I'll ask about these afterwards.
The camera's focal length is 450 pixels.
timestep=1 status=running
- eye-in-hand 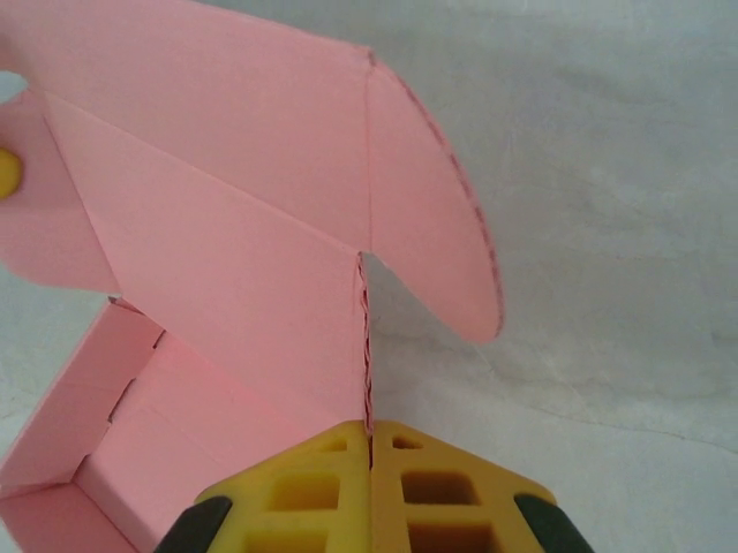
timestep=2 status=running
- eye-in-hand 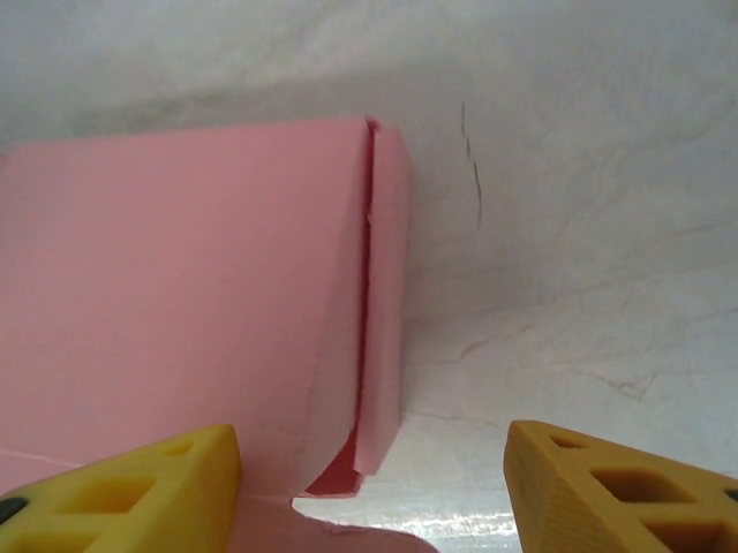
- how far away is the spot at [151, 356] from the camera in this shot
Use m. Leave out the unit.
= 0.11
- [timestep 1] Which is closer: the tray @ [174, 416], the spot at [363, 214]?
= spot at [363, 214]
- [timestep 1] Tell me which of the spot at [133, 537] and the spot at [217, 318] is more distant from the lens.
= spot at [133, 537]
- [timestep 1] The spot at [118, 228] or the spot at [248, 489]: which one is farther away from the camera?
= spot at [118, 228]
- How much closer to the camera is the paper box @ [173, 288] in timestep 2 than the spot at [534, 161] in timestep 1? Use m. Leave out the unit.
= 0.10
